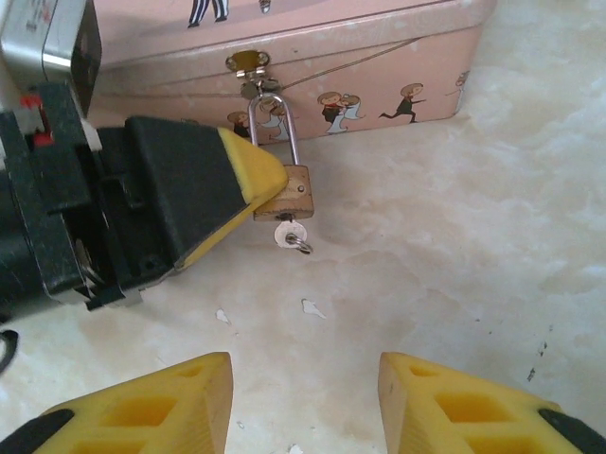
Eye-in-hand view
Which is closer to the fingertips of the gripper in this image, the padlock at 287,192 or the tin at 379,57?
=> the padlock
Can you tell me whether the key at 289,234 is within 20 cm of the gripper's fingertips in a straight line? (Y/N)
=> Y
